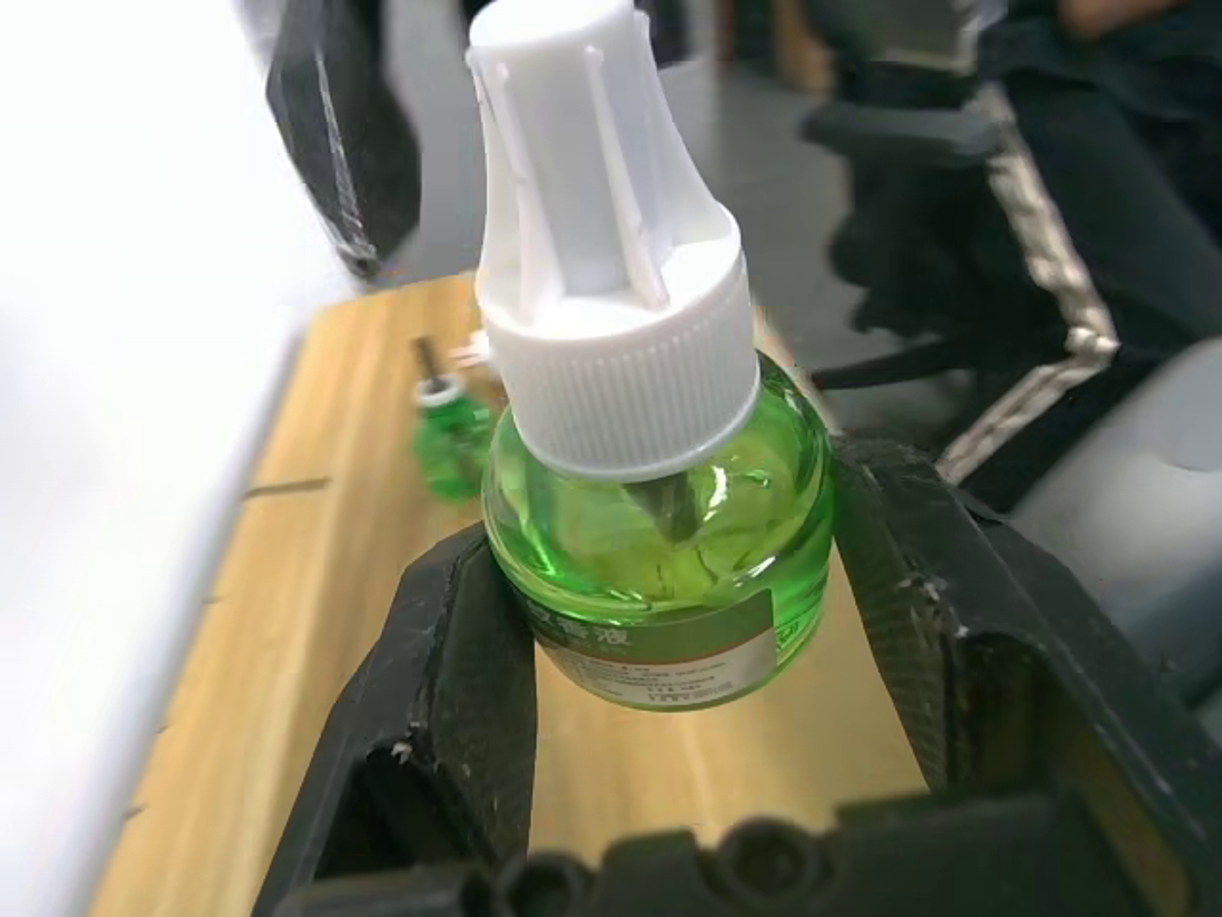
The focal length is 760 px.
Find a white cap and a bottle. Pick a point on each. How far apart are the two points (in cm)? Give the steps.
White cap: pixel (613, 297), depth ≈ 6.7 cm
Bottle: pixel (659, 476), depth ≈ 7.2 cm
Offset across the image ≈ 1.7 cm
Depth offset = 7.2 − 6.7 = 0.5 cm
Total distance = √(offset across the image² + depth offset²) = √(1.7² + 0.5²) = 1.8 cm
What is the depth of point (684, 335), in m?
0.065
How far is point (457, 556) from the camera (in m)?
0.084
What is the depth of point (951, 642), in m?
0.064
